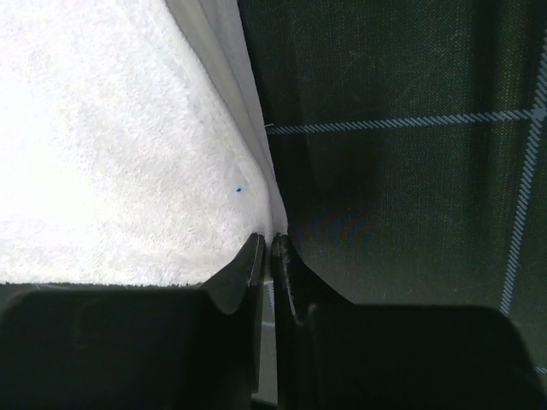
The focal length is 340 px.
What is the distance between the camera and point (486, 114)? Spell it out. eleven centimetres
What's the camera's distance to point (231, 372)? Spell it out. six centimetres
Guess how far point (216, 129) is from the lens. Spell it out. fourteen centimetres
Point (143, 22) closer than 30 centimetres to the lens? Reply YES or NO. YES
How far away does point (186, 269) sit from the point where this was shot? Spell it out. seventeen centimetres
